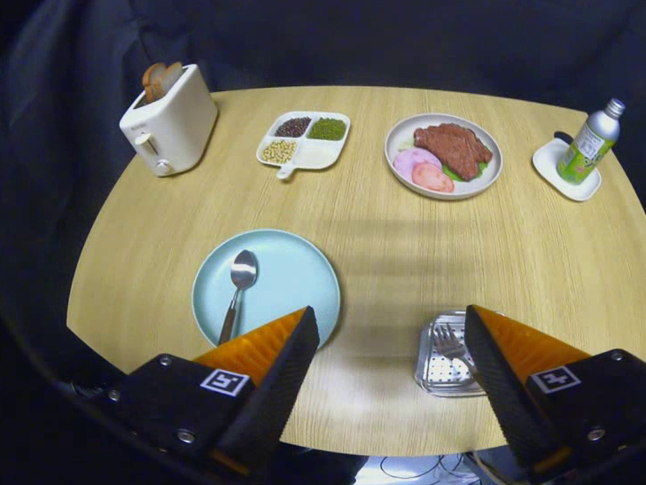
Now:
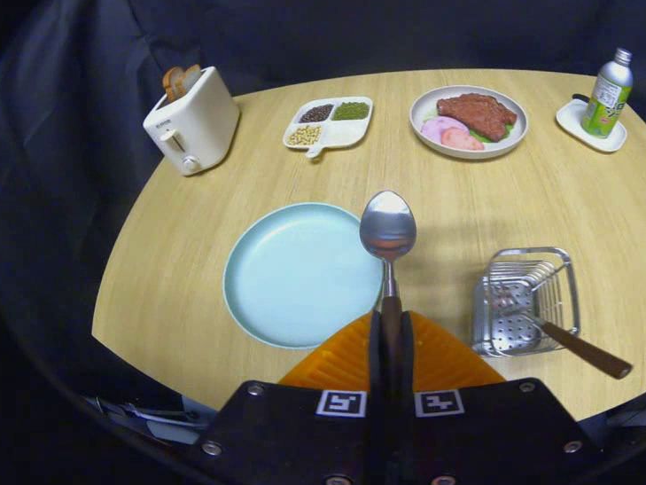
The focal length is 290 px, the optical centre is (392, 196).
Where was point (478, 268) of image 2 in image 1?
[429, 310]
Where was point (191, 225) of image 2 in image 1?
[161, 233]
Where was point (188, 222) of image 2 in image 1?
[158, 228]
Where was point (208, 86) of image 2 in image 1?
[187, 87]
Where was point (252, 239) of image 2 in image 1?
[219, 258]
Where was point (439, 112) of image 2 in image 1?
[416, 142]
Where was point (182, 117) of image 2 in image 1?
[158, 121]
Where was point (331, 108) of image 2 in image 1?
[309, 123]
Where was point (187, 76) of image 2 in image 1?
[167, 76]
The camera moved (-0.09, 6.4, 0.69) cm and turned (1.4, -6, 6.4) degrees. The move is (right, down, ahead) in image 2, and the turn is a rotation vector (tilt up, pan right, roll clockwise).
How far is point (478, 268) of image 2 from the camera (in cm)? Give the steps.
Same point in image 1: (429, 310)
Lens distortion: too large to triangulate
Depth by eye ~ 30.3 cm
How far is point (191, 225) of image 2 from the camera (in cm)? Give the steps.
Same point in image 1: (161, 233)
Lens distortion: too large to triangulate
Depth by eye ~ 39.7 cm
